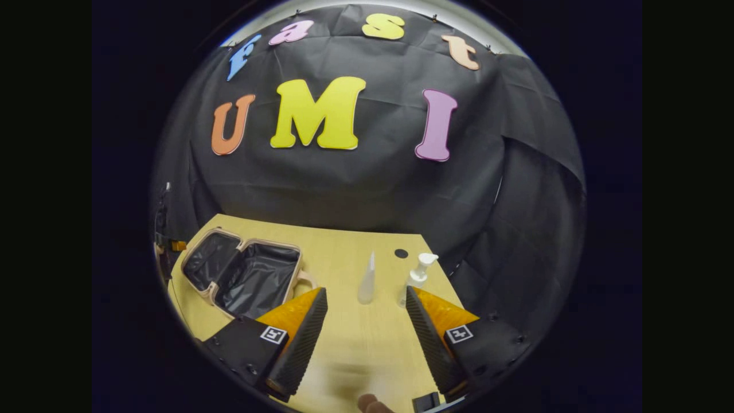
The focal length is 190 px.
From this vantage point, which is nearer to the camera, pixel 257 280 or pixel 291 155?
pixel 257 280

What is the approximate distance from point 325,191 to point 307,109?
14.44 inches

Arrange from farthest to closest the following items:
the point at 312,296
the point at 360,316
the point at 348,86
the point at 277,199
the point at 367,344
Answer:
the point at 277,199, the point at 348,86, the point at 360,316, the point at 367,344, the point at 312,296

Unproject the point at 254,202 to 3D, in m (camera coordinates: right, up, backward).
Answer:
(-0.519, 0.039, -0.705)

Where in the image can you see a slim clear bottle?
(367, 280)

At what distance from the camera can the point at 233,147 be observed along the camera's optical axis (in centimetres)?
59.0

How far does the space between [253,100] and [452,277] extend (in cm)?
153.7

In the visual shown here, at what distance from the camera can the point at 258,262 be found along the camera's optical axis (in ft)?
1.58

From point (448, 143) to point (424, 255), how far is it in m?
0.51

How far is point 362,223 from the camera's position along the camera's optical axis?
2.494ft

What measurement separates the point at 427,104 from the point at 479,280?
1041 millimetres

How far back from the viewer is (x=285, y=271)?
0.47m

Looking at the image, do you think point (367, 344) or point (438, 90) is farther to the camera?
point (438, 90)

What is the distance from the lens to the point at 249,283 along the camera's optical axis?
40.6 cm

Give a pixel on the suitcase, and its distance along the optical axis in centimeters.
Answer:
(241, 272), 42.9 centimeters

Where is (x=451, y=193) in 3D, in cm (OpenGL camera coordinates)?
(36.5, 8.6, -73.8)

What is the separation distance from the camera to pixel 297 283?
0.47 metres

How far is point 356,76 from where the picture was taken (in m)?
0.48

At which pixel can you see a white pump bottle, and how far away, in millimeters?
(418, 275), 375 millimeters

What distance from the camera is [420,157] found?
0.62 metres
